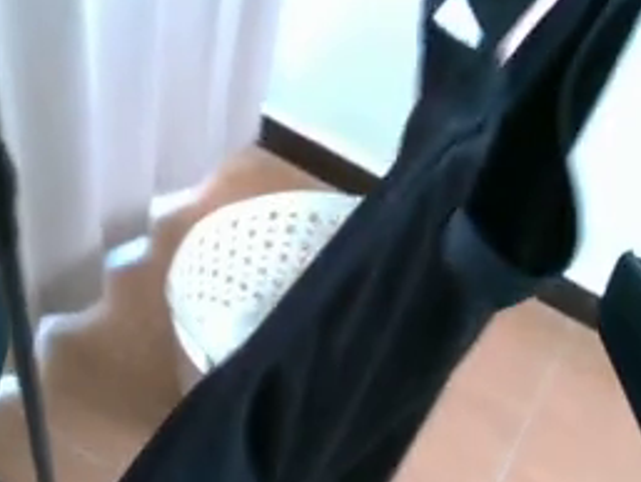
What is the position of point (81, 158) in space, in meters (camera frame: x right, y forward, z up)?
(-0.342, 1.142, 0.117)

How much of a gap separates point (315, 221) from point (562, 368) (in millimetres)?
619

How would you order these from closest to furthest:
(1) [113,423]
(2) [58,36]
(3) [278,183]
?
(2) [58,36] < (1) [113,423] < (3) [278,183]

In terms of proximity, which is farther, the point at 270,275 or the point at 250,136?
the point at 250,136

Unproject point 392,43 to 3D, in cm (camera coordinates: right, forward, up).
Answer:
(13.1, 159.7, 37.0)

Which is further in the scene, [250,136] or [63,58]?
[250,136]

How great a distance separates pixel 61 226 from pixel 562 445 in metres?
0.97

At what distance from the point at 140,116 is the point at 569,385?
95.8cm

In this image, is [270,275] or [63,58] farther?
[270,275]

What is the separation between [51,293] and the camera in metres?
1.35

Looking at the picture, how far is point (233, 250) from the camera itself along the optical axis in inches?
54.09

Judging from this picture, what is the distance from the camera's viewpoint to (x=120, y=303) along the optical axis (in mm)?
1552

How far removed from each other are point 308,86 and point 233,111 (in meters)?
0.17

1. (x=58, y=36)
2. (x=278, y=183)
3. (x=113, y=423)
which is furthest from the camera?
(x=278, y=183)

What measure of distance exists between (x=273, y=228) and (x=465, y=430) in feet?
1.71

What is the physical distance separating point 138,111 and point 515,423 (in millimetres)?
880

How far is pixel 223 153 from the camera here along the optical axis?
1783mm

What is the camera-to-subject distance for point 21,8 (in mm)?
863

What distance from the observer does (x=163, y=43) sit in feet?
4.20

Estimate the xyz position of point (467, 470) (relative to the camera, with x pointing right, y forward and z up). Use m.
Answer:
(0.258, 1.436, -0.409)

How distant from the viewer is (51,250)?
124.4 cm

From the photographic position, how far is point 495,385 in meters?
1.57

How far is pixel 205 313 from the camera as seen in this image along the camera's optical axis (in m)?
1.43
